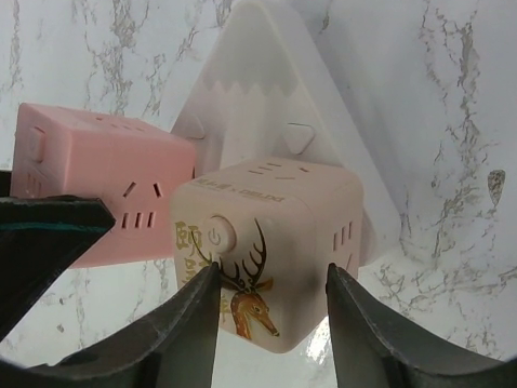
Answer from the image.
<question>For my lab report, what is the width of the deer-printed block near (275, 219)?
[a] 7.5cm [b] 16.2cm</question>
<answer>[a] 7.5cm</answer>
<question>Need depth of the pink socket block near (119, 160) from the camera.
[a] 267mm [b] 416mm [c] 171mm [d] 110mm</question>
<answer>[c] 171mm</answer>
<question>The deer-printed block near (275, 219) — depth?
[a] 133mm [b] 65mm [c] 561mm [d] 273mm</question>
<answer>[a] 133mm</answer>
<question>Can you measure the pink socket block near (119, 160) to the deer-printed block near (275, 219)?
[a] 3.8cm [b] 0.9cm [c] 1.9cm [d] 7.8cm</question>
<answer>[d] 7.8cm</answer>
